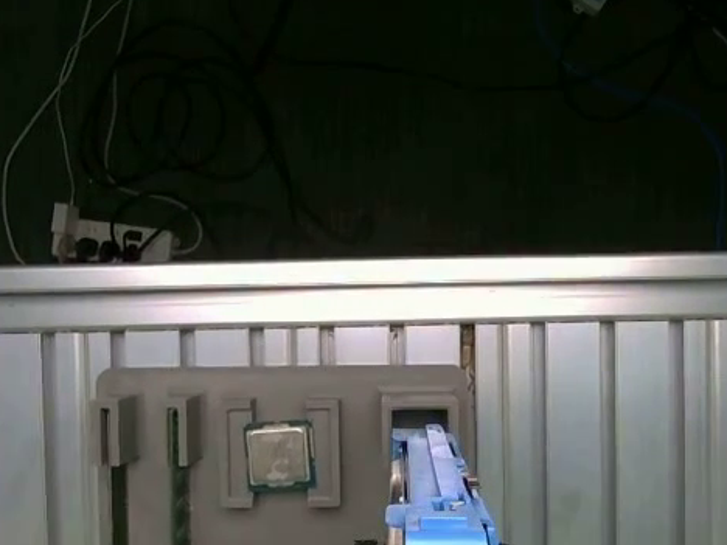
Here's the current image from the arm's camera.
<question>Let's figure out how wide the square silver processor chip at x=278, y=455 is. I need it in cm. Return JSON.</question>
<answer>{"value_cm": 4}</answer>
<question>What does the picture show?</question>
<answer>A square silver chip with a green edge sits in a grey holder plate on a ribbed metal table, with a blue device beside it and cables in the dark background.</answer>
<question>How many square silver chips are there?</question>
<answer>Just one</answer>
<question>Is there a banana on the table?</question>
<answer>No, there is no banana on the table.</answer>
